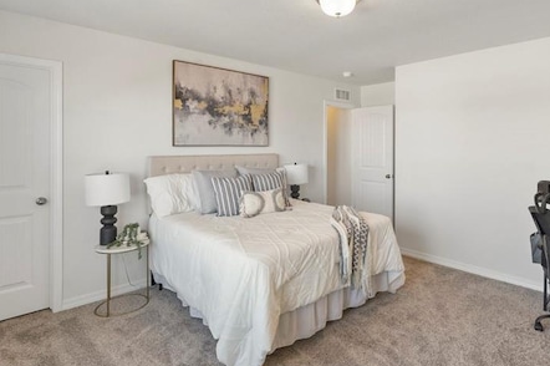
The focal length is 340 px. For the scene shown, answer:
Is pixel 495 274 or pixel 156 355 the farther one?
pixel 495 274

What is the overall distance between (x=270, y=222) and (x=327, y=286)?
740 mm

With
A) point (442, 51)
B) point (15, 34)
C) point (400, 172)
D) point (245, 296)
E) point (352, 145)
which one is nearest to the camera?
point (245, 296)

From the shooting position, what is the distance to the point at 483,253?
350cm

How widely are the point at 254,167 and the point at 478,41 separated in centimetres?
276

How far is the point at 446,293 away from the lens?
10.3 feet

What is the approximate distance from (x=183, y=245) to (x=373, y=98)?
3.82 meters

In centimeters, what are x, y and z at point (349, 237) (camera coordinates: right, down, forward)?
(60, 42, 271)

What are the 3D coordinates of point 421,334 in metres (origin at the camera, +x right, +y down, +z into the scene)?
(1.08, 1.10, 2.50)

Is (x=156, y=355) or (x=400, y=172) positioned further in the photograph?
(x=400, y=172)

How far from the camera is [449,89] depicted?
141 inches

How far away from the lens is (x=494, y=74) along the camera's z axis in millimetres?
3190

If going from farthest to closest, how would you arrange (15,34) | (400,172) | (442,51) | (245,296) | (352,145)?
(352,145) > (400,172) > (442,51) > (15,34) > (245,296)

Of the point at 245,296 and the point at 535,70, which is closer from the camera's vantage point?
the point at 245,296

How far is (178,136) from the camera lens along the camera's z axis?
3.73m

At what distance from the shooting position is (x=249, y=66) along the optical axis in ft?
13.6

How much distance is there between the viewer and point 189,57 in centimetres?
371

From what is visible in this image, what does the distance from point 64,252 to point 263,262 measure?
6.59 ft

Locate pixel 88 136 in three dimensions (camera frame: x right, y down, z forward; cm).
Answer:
(-161, -43, 323)

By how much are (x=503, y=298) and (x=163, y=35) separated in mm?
3958

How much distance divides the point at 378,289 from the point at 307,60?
2.61 m

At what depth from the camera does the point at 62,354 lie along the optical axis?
257 cm

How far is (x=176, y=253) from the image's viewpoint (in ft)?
9.63
